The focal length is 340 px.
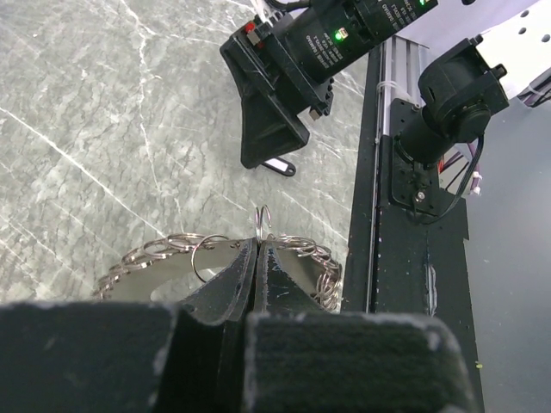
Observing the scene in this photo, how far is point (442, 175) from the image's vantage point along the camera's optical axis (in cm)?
46.9

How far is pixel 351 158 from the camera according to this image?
44.5cm

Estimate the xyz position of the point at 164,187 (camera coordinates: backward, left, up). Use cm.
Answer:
(-35.4, 11.5, 2.3)

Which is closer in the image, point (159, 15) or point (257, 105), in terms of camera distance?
point (257, 105)

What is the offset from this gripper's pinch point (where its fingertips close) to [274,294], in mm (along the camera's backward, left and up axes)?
(62, -6, -4)

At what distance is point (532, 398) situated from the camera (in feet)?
1.111

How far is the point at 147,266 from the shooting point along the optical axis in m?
0.157

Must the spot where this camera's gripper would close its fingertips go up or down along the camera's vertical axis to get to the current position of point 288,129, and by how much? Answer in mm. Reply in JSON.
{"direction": "up", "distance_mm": 84}

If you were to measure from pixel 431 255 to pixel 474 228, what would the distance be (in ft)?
0.301

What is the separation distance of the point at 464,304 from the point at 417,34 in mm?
504

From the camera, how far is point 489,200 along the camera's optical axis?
47.0 cm

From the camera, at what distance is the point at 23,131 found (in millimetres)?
344

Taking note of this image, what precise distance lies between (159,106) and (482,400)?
46.8 centimetres

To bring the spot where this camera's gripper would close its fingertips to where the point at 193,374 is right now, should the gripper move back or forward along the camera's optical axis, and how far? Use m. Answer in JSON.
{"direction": "back", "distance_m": 0.105}

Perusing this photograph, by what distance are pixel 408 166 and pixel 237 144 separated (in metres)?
0.230

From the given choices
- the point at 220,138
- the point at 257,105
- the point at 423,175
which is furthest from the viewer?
the point at 423,175

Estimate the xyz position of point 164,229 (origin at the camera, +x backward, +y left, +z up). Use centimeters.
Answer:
(-33.1, 10.8, -2.0)

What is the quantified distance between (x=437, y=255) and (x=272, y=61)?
291mm

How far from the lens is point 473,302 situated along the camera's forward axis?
1.238 ft

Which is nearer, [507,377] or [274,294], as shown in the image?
[274,294]

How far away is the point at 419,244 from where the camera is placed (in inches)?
15.67

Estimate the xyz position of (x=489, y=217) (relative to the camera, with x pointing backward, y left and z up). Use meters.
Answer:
(-0.453, -0.292, -0.012)

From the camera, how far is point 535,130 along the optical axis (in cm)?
59.5

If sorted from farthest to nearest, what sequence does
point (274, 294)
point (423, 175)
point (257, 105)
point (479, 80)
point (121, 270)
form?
1. point (423, 175)
2. point (479, 80)
3. point (257, 105)
4. point (121, 270)
5. point (274, 294)

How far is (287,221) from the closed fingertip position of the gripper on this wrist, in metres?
0.223

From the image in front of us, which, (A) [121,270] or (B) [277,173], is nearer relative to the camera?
(A) [121,270]

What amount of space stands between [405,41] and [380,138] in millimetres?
280
